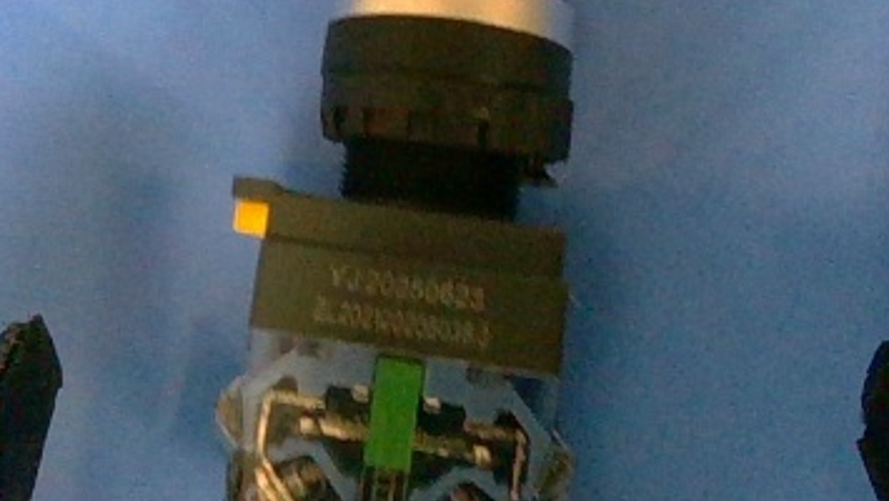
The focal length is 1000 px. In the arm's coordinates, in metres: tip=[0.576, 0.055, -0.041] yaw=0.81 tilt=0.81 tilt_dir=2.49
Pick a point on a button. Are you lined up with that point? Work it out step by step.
Button: at (416, 261)
Where the gripper would land if lowered vertically: (440, 333)
Offset right in the image ≈ -0.003 m
Offset up in the image ≈ 0.007 m
Image right, in the arm's axes = (cos(yaw), sin(yaw)) = (cos(0.81), sin(0.81)) = (0.689, 0.724)
Image up, in the arm's axes = (-sin(yaw), cos(yaw)) = (-0.724, 0.689)
Move = offset right * image right + offset up * image up = -0.003 * (0.689, 0.724) + 0.007 * (-0.724, 0.689) = (-0.007, 0.003) m
Target = tip + move = (0.576, 0.055) + (-0.007, 0.003) = (0.569, 0.058) m
Length of the move = sqrt((-0.007)^2 + 0.003^2) = 0.008 m
Lined up (within 0.02 m)? 0.008 < 0.02, so yes
